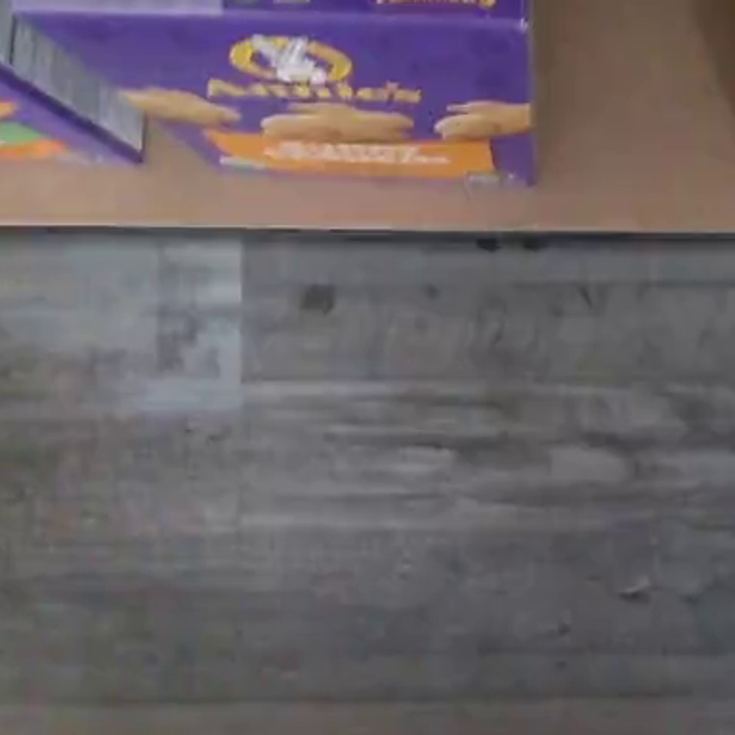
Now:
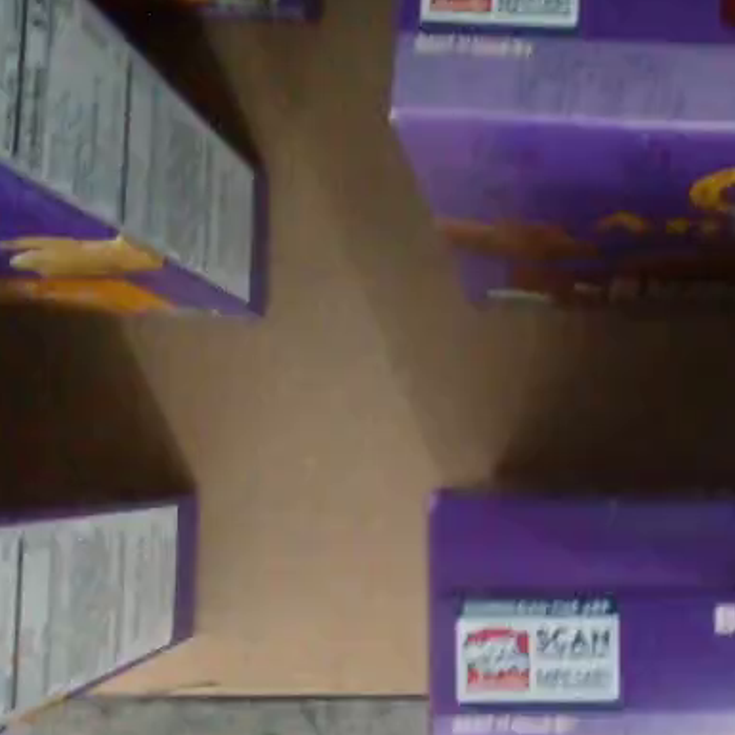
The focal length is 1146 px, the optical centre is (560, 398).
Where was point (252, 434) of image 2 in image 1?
[574, 39]
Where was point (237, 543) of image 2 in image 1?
[565, 120]
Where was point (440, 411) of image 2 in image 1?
[713, 22]
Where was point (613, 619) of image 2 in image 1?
out of view
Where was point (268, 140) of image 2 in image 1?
out of view
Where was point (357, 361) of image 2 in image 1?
out of view
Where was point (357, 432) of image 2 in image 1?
[652, 37]
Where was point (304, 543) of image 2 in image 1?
[614, 120]
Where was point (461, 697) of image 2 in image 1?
out of view
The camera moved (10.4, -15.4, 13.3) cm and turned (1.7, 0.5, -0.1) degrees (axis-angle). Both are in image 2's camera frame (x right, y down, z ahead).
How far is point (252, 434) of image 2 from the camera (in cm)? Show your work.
Same point in image 1: (574, 39)
Lens distortion: small
With the camera's turn undone = (574, 39) rotated by (-1.7, -0.5, 0.1) degrees = (565, 76)
Shift in y = 76 - 434 = -358 px
Pixels from centre = 76 - 398 = -322 px
Depth = (focal length * move down - pixels from centre * move ahead) / shift = (1146 * (-15.4) - (-322) * 13.3) / (-358) = (-17648.4 - (-4282.6)) / (-358) = -13365.8 / (-358) = 37.3 cm
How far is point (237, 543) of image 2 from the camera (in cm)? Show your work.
Same point in image 1: (565, 120)
Lens distortion: small
With the camera's turn undone = (565, 120) rotated by (-1.7, -0.5, 0.1) degrees = (555, 156)
Shift in y = 156 - 543 = -387 px
Pixels from centre = 156 - 398 = -242 px
Depth = (focal length * move down - pixels from centre * move ahead) / shift = (1146 * (-15.4) - (-242) * 13.3) / (-387) = (-17648.4 - (-3218.6)) / (-387) = -14429.8 / (-387) = 37.3 cm
